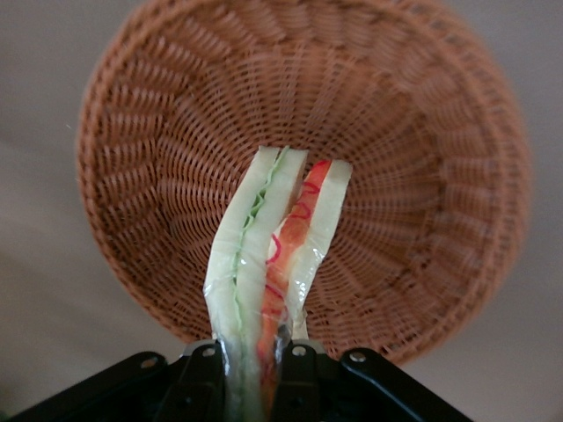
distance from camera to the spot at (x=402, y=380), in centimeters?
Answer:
Approximately 10.1 cm.
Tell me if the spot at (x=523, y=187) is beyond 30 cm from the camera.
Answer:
No
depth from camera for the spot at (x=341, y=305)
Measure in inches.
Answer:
That's 11.5 in.
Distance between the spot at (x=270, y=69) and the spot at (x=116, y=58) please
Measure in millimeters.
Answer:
Approximately 94 mm.
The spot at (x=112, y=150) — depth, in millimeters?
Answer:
I'd estimate 242 mm.
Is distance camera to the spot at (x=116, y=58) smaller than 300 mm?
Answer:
Yes
